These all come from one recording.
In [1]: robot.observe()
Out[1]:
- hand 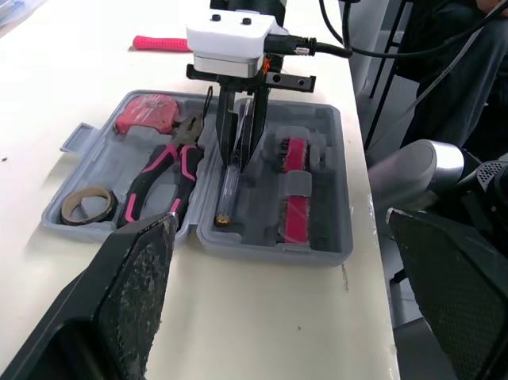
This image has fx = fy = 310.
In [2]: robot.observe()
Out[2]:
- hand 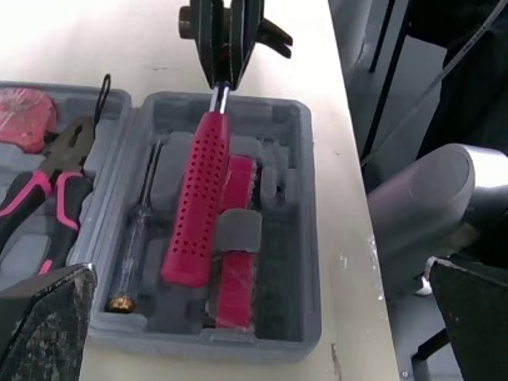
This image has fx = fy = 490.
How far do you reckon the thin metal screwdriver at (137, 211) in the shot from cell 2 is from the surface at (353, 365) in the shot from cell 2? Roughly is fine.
139 millimetres

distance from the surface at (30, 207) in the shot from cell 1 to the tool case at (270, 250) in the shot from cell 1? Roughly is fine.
212 millimetres

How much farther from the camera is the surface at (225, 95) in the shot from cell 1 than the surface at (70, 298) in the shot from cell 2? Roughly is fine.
161 millimetres

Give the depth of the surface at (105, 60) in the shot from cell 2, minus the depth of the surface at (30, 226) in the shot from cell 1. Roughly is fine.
148 millimetres

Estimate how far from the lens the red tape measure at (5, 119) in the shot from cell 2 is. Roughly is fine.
318 millimetres

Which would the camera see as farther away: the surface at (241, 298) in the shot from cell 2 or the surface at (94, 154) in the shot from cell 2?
the surface at (94, 154) in the shot from cell 2

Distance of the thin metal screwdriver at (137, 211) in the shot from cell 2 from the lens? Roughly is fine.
273 millimetres

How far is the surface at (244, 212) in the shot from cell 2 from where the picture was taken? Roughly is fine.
270 millimetres

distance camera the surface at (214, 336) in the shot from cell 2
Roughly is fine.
220 millimetres

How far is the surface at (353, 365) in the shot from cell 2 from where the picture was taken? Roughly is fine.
235 millimetres

